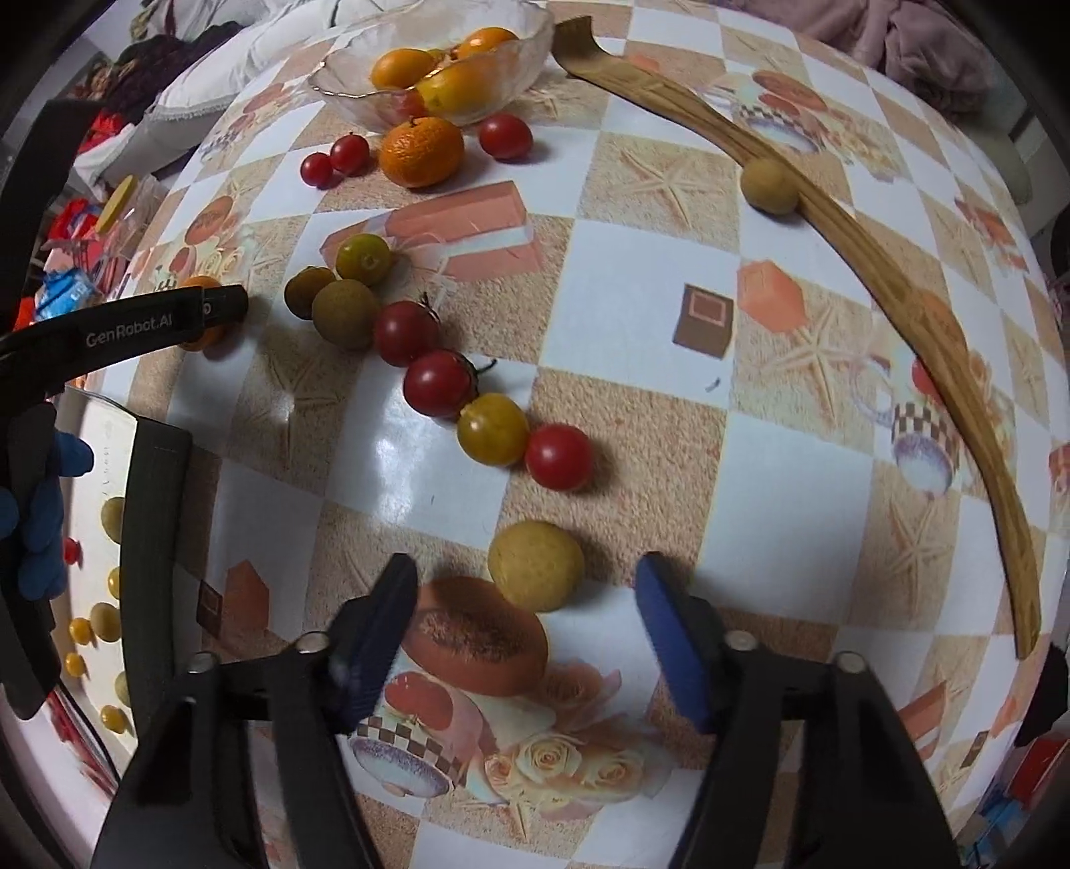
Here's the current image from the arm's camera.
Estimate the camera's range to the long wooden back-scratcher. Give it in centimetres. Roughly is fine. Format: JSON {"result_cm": 13}
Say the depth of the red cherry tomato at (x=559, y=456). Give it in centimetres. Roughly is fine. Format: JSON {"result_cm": 12}
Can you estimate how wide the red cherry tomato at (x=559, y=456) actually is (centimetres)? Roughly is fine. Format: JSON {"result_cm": 2}
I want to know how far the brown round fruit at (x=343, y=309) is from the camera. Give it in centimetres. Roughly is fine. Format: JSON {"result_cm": 13}
